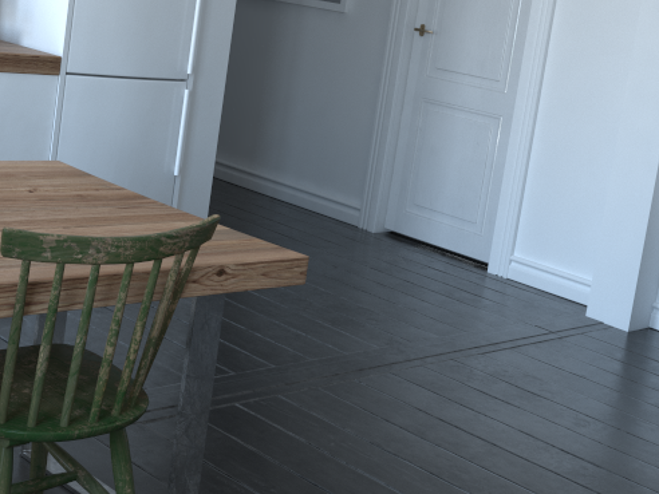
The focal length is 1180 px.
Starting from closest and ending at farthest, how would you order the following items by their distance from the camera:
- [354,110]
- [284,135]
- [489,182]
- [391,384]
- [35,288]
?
[35,288] < [391,384] < [489,182] < [354,110] < [284,135]

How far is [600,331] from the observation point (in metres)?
5.08

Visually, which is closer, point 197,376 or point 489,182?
point 197,376

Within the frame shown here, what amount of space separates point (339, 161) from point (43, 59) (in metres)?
2.49

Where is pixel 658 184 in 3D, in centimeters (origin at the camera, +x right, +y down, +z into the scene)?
(142, -27, 501)

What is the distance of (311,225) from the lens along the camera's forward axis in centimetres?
639

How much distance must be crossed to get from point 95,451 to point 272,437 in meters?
0.52

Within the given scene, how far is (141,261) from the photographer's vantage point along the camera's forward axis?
2152 mm

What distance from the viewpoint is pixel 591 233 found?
5.47m

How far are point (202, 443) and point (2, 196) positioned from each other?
73 centimetres

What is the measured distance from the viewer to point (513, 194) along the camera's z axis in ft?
18.8

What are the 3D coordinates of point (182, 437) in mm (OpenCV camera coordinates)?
(-320, 414, 2654)

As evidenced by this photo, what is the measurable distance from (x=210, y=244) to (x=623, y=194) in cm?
298

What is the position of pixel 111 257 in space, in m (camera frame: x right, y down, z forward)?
(-0.38, 0.02, 2.10)

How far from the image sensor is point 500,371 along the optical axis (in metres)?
4.35

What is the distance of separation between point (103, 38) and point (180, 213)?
1921mm

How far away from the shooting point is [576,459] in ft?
11.8

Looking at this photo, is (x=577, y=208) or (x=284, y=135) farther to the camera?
(x=284, y=135)

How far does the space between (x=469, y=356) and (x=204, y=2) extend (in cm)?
185

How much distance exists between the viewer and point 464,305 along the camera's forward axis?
17.0ft

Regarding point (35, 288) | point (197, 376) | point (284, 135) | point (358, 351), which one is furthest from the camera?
point (284, 135)

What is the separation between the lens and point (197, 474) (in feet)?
8.91

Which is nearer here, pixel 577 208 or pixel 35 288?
pixel 35 288
